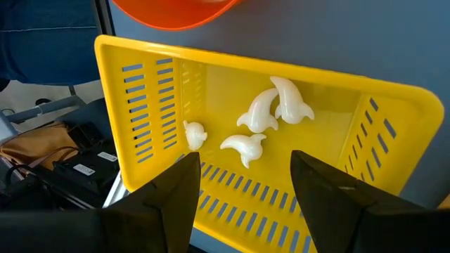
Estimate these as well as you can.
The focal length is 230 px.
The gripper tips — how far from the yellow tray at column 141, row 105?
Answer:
Around 3.5 inches
